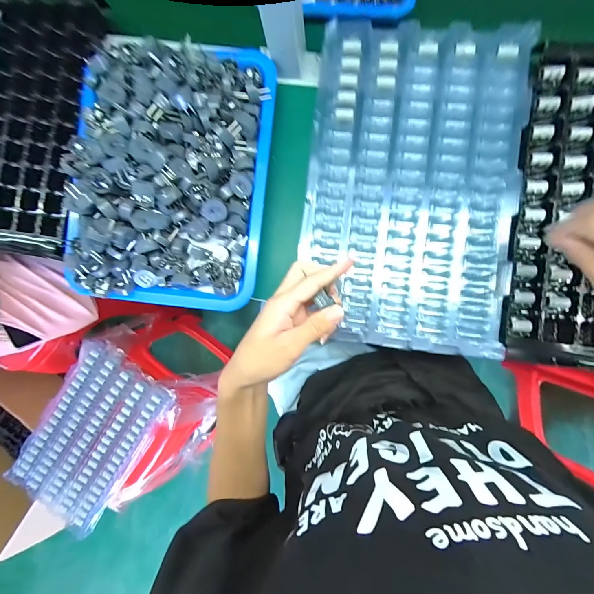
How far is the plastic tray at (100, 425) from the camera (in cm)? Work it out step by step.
Opposite edges: (133, 364), (43, 504)
Actual span ≈ 37.9 cm
Span in the image = √((133 - 43)² + (504 - 364)²) = 166 px
Focal length ≈ 290 px
Depth = focal length · actual span / span in the image = 290 · 37.9 / 166 = 66.2 cm
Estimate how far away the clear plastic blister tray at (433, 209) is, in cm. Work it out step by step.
Opposite edges: (431, 29), (395, 348)
Actual span ≈ 37.4 cm
Span in the image = √((431 - 395)² + (348 - 29)²) = 321 px
Depth = focal length · actual span / span in the image = 290 · 37.4 / 321 = 33.8 cm
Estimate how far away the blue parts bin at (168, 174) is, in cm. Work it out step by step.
Opposite edges: (168, 43), (168, 306)
Actual span ≈ 33.4 cm
Span in the image = 306 - 43 = 263 px
Depth = focal length · actual span / span in the image = 290 · 33.4 / 263 = 36.8 cm
